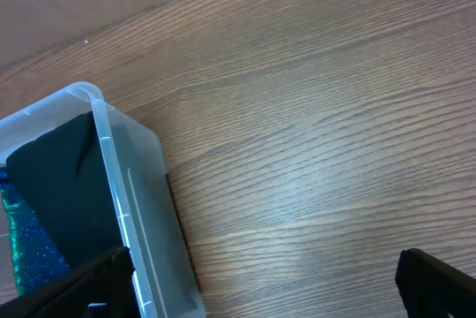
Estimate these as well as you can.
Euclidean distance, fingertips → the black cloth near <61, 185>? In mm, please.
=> Around 336 mm
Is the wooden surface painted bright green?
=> No, it's brown with wood grain.
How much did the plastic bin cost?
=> The photo can't show what the bin cost.
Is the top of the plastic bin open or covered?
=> It's open.
